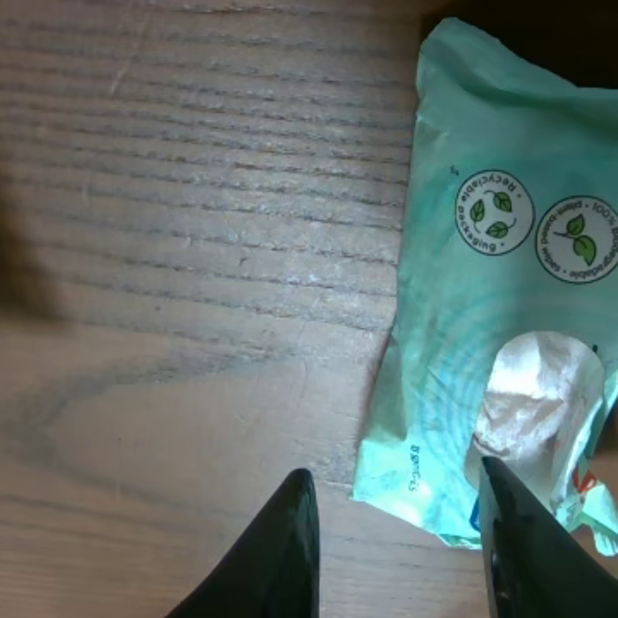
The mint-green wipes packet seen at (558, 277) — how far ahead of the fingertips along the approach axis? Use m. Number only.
0.020
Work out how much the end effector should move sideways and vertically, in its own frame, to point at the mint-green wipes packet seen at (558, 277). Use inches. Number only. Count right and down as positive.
[1.2, -1.4]
